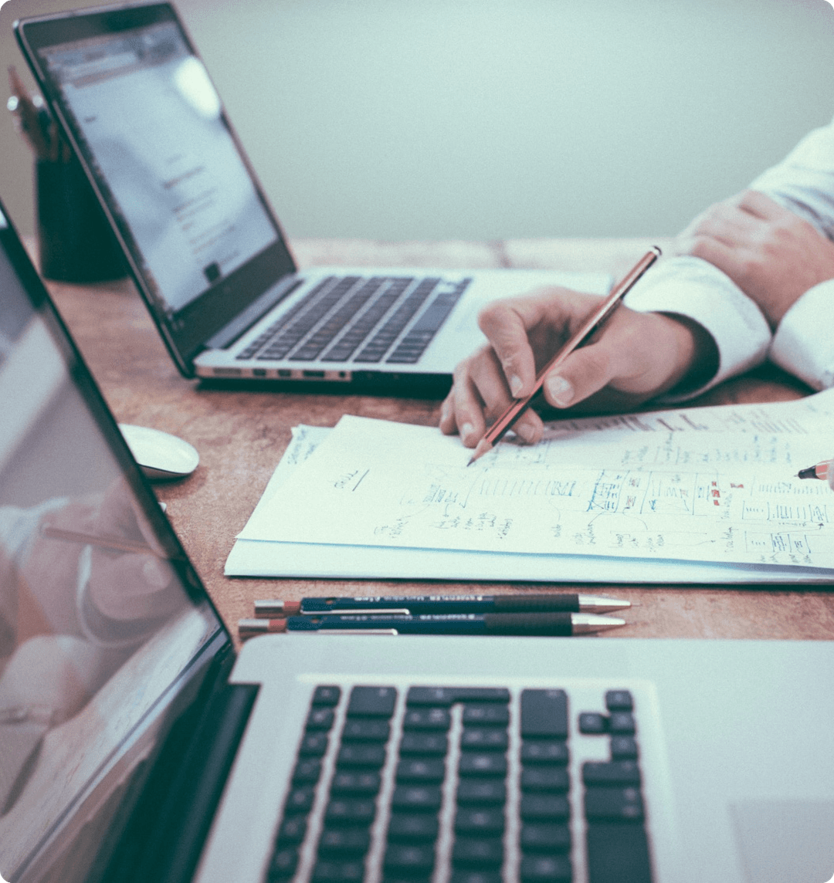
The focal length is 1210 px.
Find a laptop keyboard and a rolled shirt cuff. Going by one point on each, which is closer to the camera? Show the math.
Laptop keyboard: pixel (361, 321), depth ~ 72.5 cm
Rolled shirt cuff: pixel (709, 312), depth ~ 65.5 cm
Compare the depths: 65.5 < 72.5
Closer: rolled shirt cuff
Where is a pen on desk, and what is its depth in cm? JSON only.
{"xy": [439, 624], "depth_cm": 47.8}
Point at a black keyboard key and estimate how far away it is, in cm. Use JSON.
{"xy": [455, 695], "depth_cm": 43.0}
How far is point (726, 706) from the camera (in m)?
0.437
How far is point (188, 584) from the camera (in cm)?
46.2
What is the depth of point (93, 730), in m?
0.422
